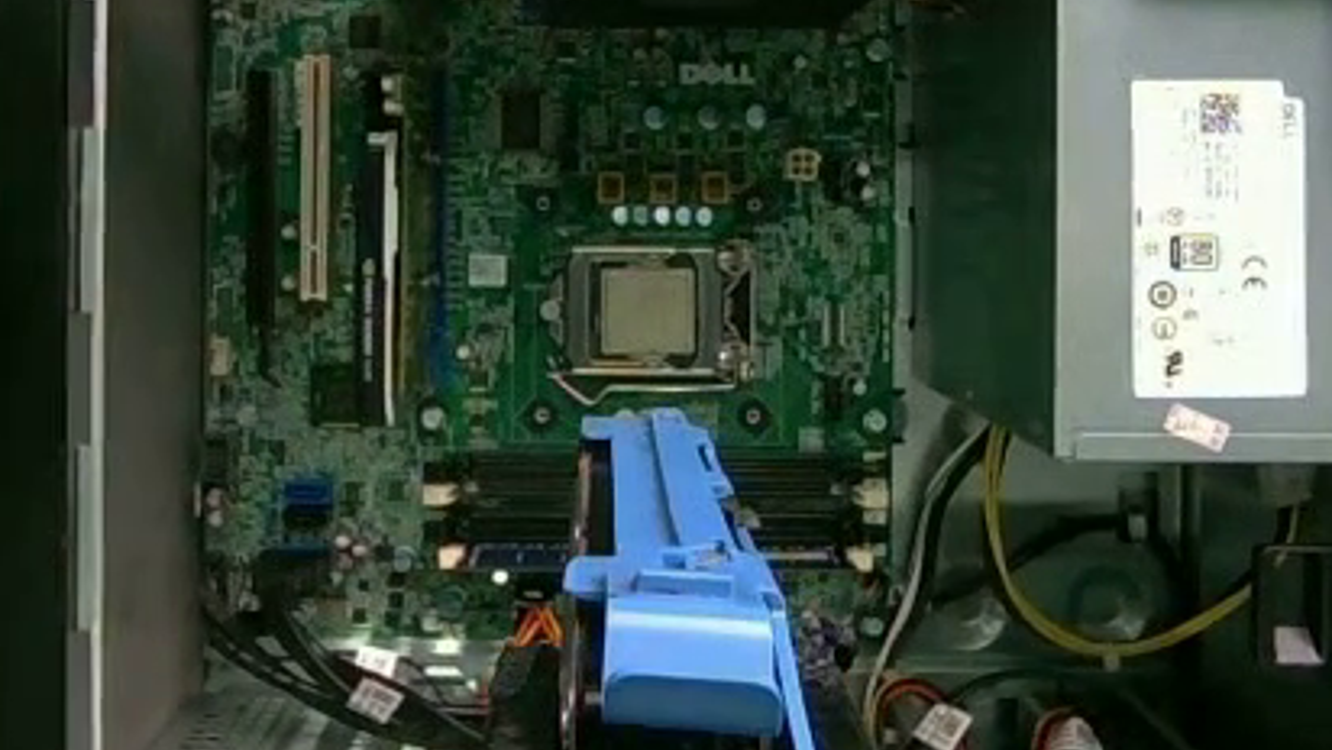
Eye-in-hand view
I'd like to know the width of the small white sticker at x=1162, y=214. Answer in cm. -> Best guess: 4.2 cm.
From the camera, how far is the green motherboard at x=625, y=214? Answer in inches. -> The green motherboard at x=625, y=214 sits about 17.6 in away.
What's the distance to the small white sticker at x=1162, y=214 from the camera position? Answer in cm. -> It's 31.2 cm away.
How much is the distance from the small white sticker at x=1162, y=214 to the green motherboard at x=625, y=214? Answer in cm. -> roughly 18.6 cm
